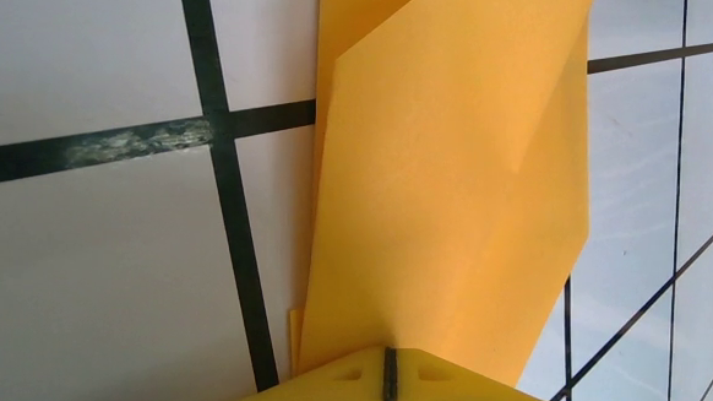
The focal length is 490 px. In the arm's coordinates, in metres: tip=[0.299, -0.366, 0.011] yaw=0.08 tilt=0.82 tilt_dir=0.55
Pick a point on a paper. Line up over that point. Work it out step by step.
Paper: pixel (460, 179)
Where the gripper would land: (377, 363)
Gap right in the picture ≈ 0.014 m
Gap up in the picture ≈ 0.037 m
Picture right, in the arm's axes = (cos(yaw), sin(yaw)) = (cos(0.08), sin(0.08)) = (0.997, 0.080)
Picture up, in the arm's axes = (-sin(yaw), cos(yaw)) = (-0.080, 0.997)
Move = gap right · picture right + gap up · picture up = 0.014 · (0.997, 0.080) + 0.037 · (-0.080, 0.997) = (0.011, 0.038) m
Goal = tip + move = (0.299, -0.366) + (0.011, 0.038) = (0.310, -0.328) m
Length of the move = √(0.011² + 0.038²) = 0.040 m
Already lined up (within 0.02 m)? 0.040 ≥ 0.02, so no
